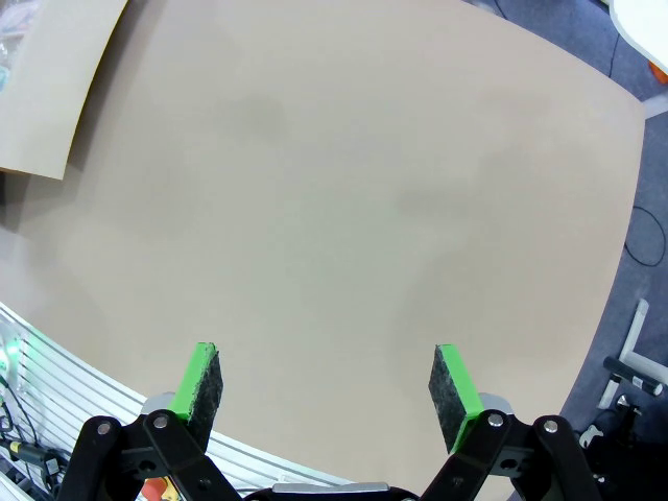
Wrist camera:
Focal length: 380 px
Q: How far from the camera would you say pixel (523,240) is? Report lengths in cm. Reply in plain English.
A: Pixel (523,240) sits 38.3 cm from the camera.
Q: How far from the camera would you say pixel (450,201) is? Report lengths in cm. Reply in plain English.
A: The estimated depth of pixel (450,201) from the camera is 38.5 cm.
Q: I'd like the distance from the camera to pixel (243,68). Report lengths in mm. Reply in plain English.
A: From the lens, pixel (243,68) is about 385 mm away.
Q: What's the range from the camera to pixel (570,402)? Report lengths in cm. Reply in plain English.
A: In this image, the depth of pixel (570,402) is roughly 128.0 cm.
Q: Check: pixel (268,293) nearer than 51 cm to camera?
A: Yes
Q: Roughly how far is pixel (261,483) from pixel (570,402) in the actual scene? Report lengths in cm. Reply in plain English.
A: Pixel (261,483) and pixel (570,402) are 132.6 cm apart.
